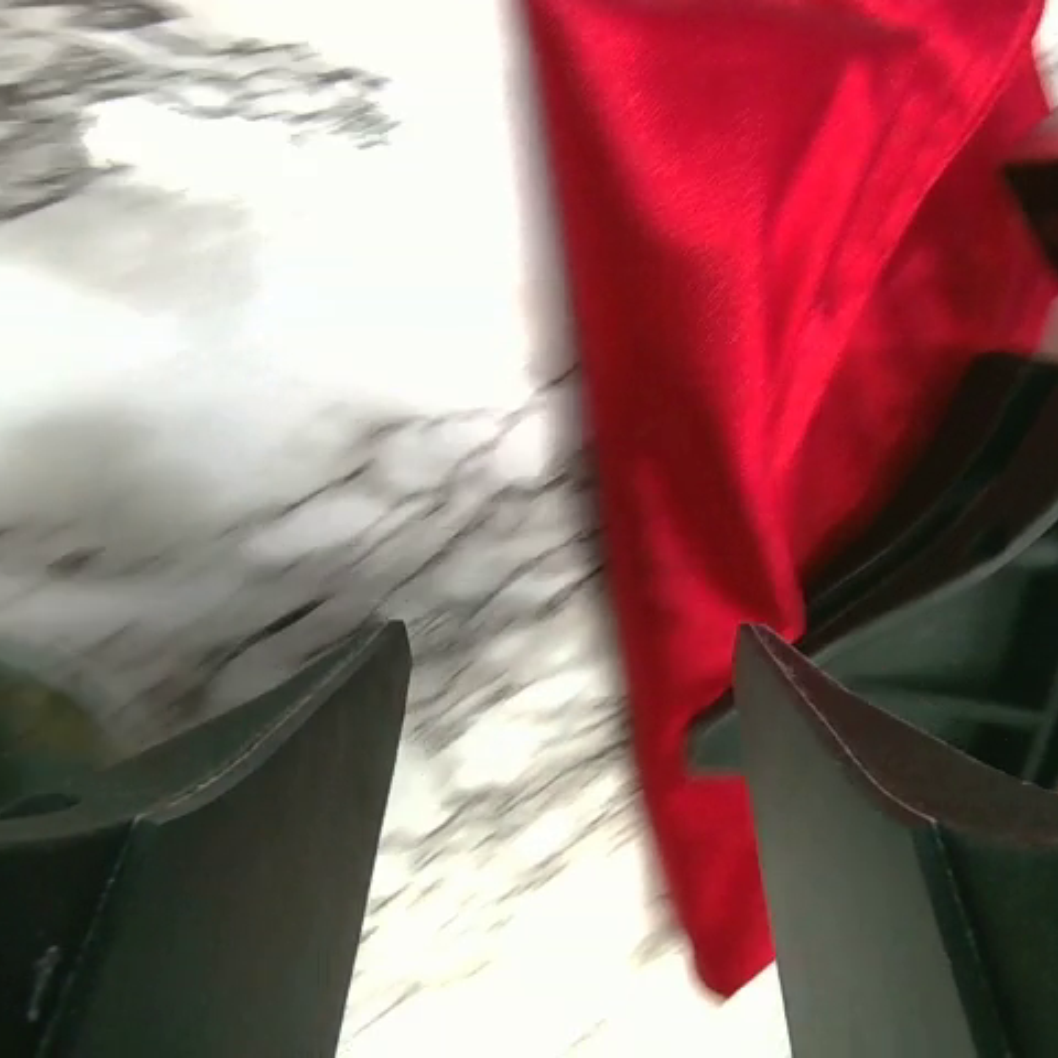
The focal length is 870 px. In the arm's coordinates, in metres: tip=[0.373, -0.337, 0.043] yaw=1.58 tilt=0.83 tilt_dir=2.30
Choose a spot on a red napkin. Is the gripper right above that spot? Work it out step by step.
Red napkin: pixel (799, 247)
Where the gripper would land: (490, 601)
Gap right in the image ≈ 0.056 m
Gap up in the image ≈ 0.063 m
Image right, in the arm's axes = (cos(yaw), sin(yaw)) = (cos(1.58), sin(1.58)) = (-0.009, 1.000)
Image up, in the arm's axes = (-sin(yaw), cos(yaw)) = (-1.000, -0.009)
Move = gap right × image right + gap up × image up = 0.056 × (-0.009, 1.000) + 0.063 × (-1.000, -0.009) = (-0.064, 0.055) m
Target = tip + move = (0.373, -0.337) + (-0.064, 0.055) = (0.309, -0.282) m
Length of the move = √((-0.064)² + 0.055²) = 0.084 m
Lined up (within 0.02 m)? 0.084 ≥ 0.02, so no
